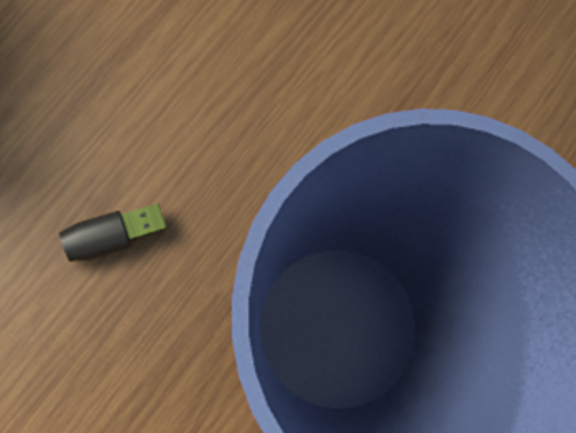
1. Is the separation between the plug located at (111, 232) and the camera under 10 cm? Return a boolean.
False
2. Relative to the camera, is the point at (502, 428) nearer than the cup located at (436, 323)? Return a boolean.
True
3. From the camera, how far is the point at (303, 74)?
24.6 cm.
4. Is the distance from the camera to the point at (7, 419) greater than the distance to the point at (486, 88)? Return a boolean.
False
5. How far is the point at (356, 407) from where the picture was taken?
22.2 cm.
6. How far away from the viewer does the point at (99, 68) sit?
23.6 cm.
